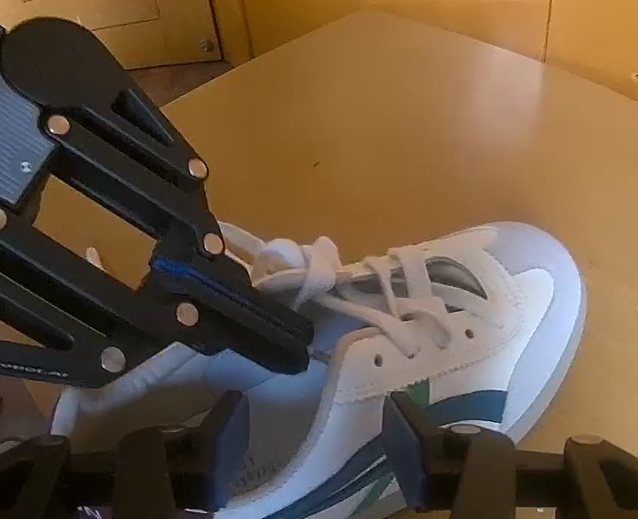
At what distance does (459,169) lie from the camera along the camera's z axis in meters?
0.386

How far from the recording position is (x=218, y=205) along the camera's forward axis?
15.18 inches

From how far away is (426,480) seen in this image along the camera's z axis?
0.323 ft

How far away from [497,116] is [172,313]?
0.362m

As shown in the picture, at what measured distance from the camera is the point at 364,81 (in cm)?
48.4

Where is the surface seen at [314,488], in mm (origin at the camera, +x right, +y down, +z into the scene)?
(-1, 65, 150)

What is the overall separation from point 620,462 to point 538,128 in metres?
0.377

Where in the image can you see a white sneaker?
(500, 308)

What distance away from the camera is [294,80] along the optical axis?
502mm

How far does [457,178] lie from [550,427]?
19.2cm

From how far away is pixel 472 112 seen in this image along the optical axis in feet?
1.423

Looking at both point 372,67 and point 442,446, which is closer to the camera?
point 442,446

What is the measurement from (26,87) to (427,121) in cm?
35.5

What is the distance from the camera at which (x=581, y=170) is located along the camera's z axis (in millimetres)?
373

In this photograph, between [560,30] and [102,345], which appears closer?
[102,345]

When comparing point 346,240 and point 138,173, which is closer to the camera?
point 138,173

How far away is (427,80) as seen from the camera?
18.75 inches

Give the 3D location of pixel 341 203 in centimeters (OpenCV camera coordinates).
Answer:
(1.5, -3.7, 37.2)
